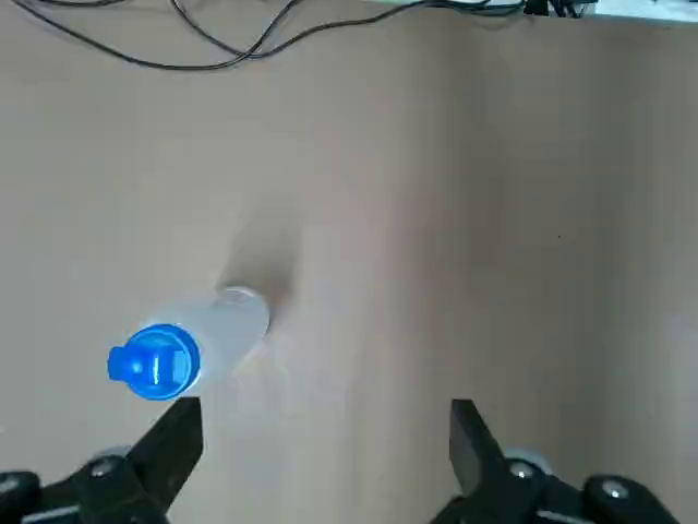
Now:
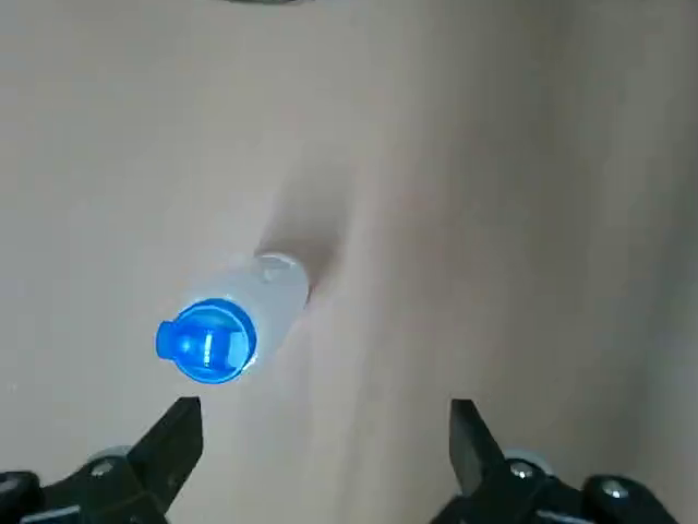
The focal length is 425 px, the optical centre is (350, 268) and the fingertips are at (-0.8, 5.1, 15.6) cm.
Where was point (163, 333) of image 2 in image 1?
[114, 357]
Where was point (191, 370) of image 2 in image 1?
[142, 389]
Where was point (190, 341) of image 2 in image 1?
[139, 362]
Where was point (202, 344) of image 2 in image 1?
[150, 365]
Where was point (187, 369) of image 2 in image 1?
[138, 388]
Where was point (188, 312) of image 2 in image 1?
[136, 337]
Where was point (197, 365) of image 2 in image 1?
[147, 384]
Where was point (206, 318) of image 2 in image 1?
[151, 341]
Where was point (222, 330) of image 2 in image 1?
[166, 351]
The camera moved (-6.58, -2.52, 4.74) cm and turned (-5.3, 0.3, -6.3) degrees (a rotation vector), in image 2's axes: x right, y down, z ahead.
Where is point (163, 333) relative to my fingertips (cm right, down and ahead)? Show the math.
Same point in image 1: (114, 357)
Lens distortion: small
With the camera's turn undone = (114, 357) rotated by (5.3, -0.3, 6.3) degrees = (108, 291)
Shift in x = 108 - 163 = -55 px
Pixels from centre = 108 - 350 = -242 px
Depth = (focal length * move right - pixels from centre * move ahead) / shift = (425 * (-6.58) - (-242) * 4.74) / (-55) = (-2796.5 - (-1147.08)) / (-55) = -1649.42 / (-55) = 30.0 cm
Right of the camera ~ -13.4 cm
Down from the camera ~ 4.7 cm
From the fingertips = (right, down, depth) - fingertips = (-13.4, 4.7, 30.0) - (-0.8, 5.1, 15.6) = (-12.6, -0.4, 14.4) cm
Is that point where the fingertips would close? no
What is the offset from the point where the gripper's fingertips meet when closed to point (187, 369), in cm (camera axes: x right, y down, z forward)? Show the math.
Same point in image 1: (138, 388)
Lens distortion: small
With the camera's turn undone = (138, 388) rotated by (5.3, -0.3, 6.3) degrees = (130, 323)
Shift in x = 130 - 187 = -57 px
Pixels from centre = 130 - 350 = -220 px
Depth = (focal length * move right - pixels from centre * move ahead) / shift = (425 * (-6.58) - (-220) * 4.74) / (-57) = (-2796.5 - (-1042.8)) / (-57) = -1753.7 / (-57) = 30.8 cm
Right of the camera ~ -12.0 cm
Down from the camera ~ 7.4 cm
From the fingertips = (right, down, depth) - fingertips = (-12.0, 7.4, 30.8) - (-0.8, 5.1, 15.6) = (-11.2, 2.3, 15.2) cm
Is that point where the fingertips would close? no
